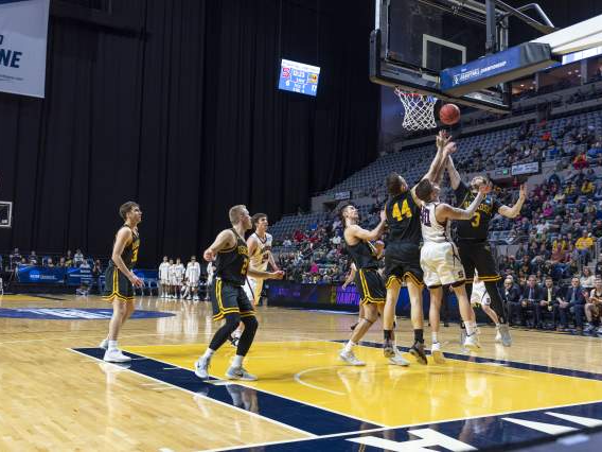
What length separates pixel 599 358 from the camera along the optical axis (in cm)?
788

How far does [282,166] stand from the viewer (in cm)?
2955

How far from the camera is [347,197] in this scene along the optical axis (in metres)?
27.8

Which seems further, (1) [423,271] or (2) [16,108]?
(2) [16,108]

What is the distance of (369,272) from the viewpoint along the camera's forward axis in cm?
660

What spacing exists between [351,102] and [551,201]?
15411 mm

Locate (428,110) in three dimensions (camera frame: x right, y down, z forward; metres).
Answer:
(2.60, -2.34, 12.54)

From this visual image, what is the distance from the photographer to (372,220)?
2340 centimetres

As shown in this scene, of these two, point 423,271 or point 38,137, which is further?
point 38,137

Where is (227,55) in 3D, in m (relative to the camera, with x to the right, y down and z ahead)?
(-3.32, -7.66, 27.68)

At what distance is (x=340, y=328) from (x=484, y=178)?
5577 mm

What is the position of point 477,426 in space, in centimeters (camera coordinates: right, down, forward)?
(113, 127, 393)

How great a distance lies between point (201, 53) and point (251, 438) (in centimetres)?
2512

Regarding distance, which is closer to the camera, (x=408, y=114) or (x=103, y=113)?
(x=408, y=114)

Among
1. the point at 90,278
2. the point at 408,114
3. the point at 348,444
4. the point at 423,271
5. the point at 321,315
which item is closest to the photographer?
the point at 348,444

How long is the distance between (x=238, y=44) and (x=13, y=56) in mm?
9725

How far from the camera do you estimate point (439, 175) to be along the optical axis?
6690mm

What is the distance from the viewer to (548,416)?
4.25 meters

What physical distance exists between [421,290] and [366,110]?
86.8 ft

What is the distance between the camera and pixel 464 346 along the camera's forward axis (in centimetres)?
673

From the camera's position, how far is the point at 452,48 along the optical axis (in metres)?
9.17

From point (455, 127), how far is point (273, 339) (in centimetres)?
2140

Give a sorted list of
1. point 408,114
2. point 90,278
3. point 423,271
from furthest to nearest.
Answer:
point 90,278 → point 408,114 → point 423,271
